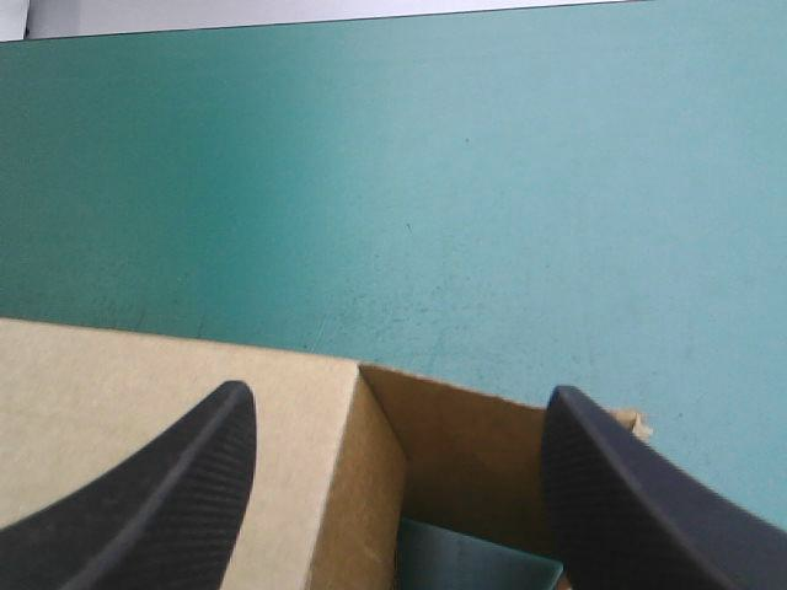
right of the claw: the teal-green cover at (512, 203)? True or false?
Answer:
true
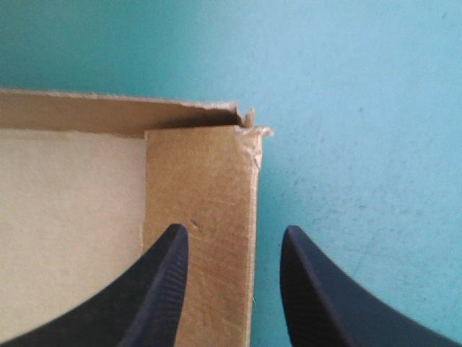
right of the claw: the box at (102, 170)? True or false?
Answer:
false
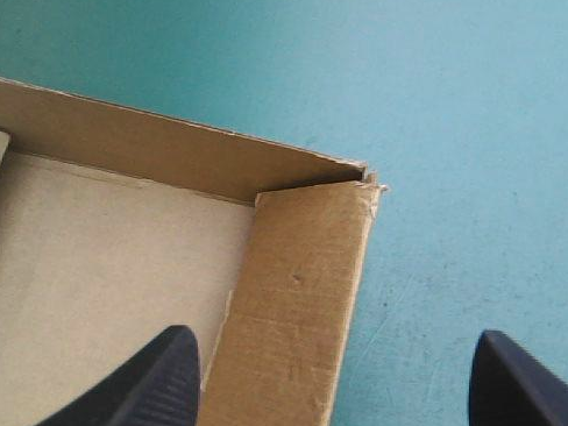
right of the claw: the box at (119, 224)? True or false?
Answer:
false
